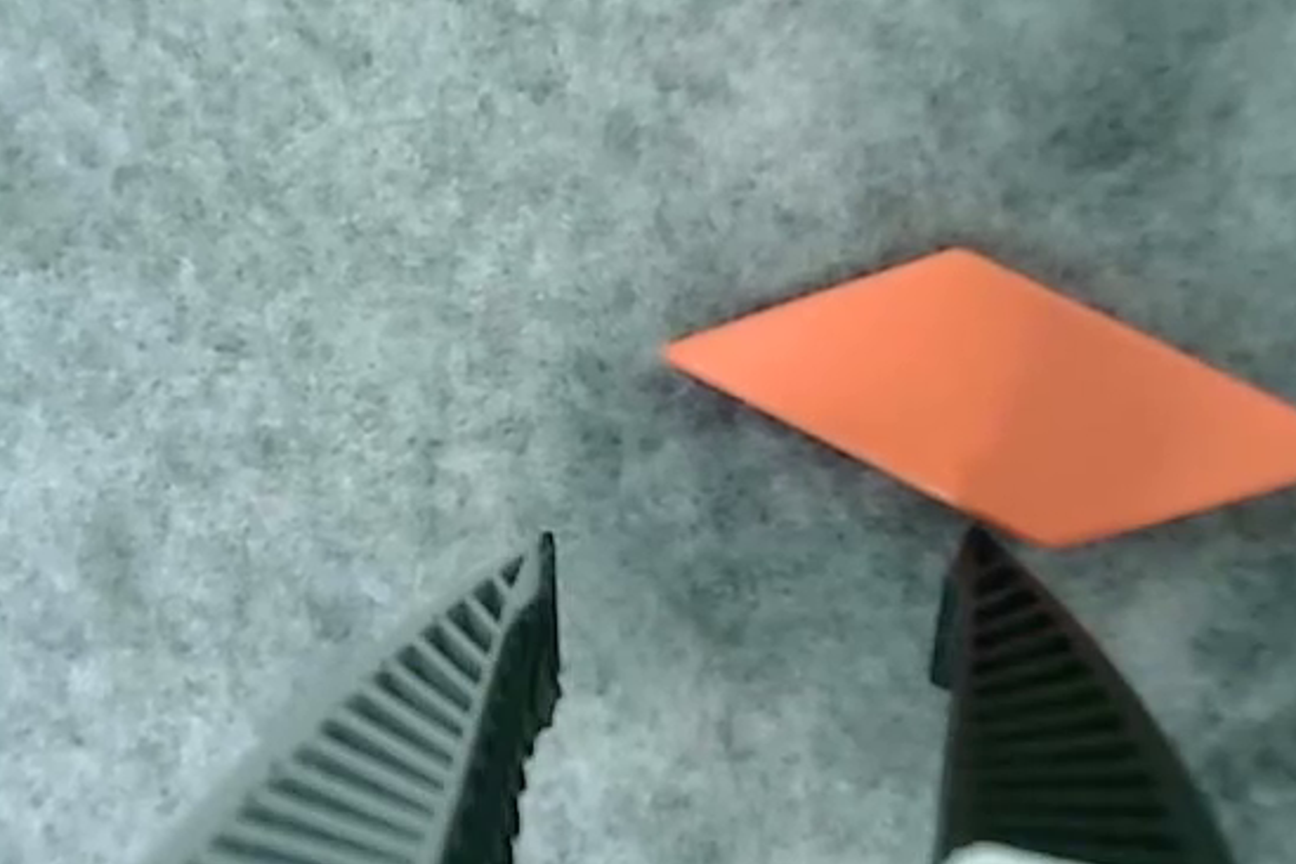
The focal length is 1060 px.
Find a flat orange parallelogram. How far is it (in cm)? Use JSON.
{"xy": [1013, 400], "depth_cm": 11.6}
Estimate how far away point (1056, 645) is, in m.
0.100
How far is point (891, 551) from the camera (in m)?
0.127
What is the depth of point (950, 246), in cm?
12.1
